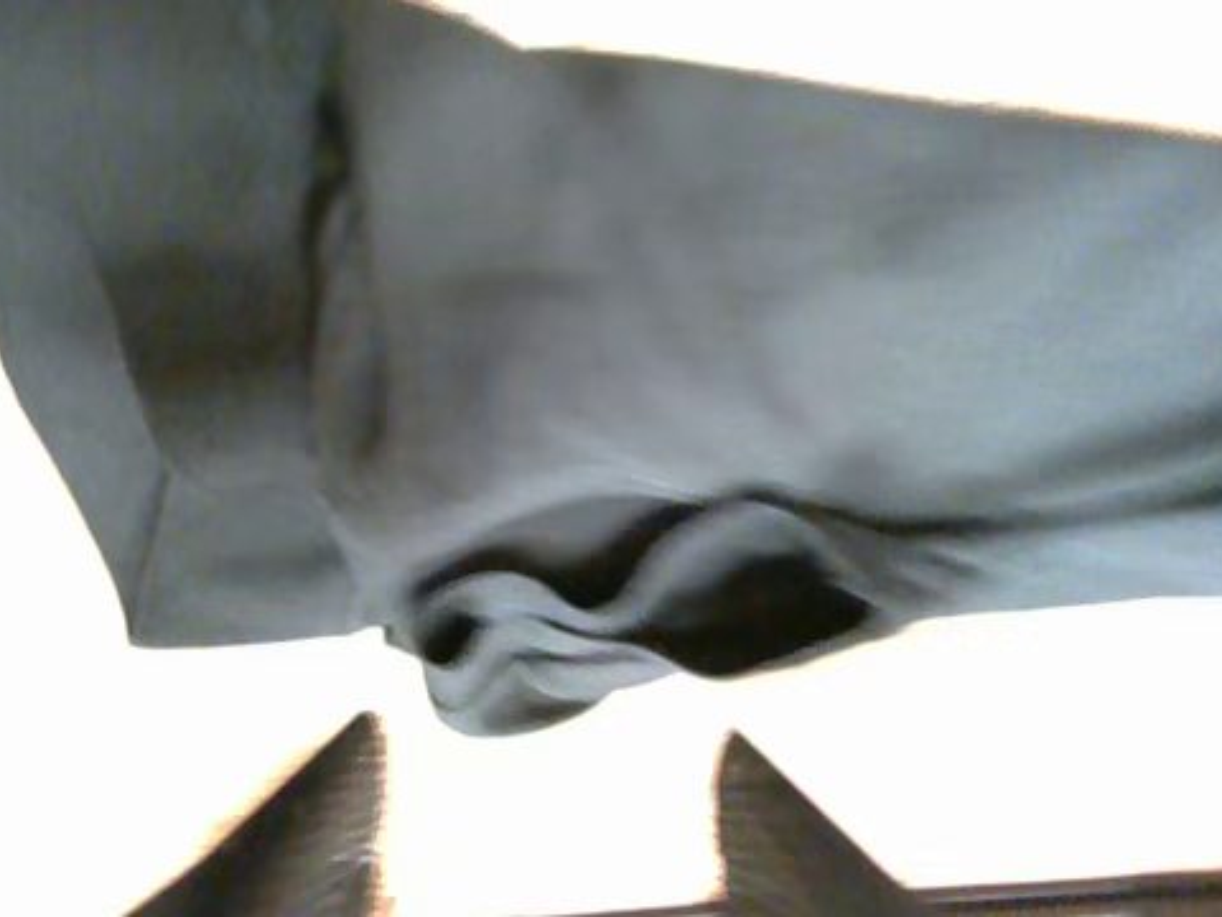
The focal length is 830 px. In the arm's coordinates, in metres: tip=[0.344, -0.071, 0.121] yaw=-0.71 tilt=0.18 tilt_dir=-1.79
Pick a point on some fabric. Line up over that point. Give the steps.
Fabric: pixel (614, 370)
Where the gripper would land: (506, 304)
Offset right in the image ≈ 0.025 m
Offset up in the image ≈ -0.015 m
Image right, in the arm's axes = (cos(yaw), sin(yaw)) = (cos(-0.71), sin(-0.71)) = (0.758, -0.652)
Image up, in the arm's axes = (-sin(yaw), cos(yaw)) = (0.652, 0.758)
Move = offset right * image right + offset up * image up = 0.025 * (0.758, -0.652) + (-0.015) * (0.652, 0.758) = (0.009, -0.028) m
New position = tip + move = (0.344, -0.071) + (0.009, -0.028) = (0.353, -0.099) m
Distance to move = sqrt(0.009^2 + (-0.028)^2) = 0.029 m
Lined up to begin with (within 0.02 m)? 0.029 >= 0.02, so no
